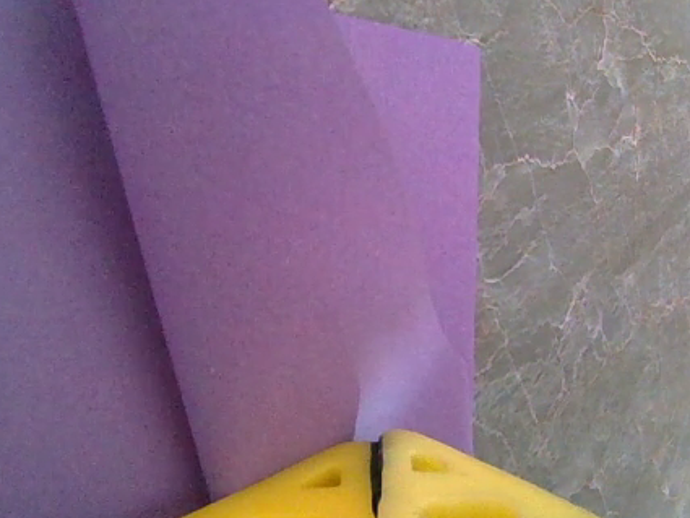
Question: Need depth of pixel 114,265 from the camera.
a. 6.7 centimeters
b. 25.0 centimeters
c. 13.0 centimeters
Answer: a

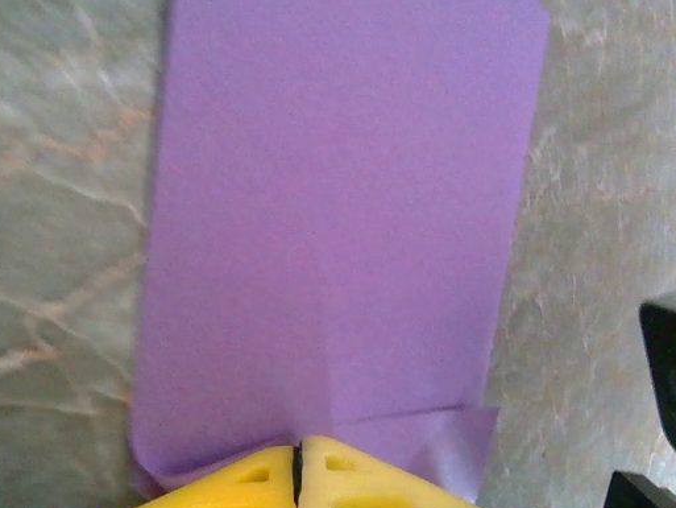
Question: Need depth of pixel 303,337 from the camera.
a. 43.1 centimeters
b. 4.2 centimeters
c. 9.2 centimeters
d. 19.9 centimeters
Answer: c

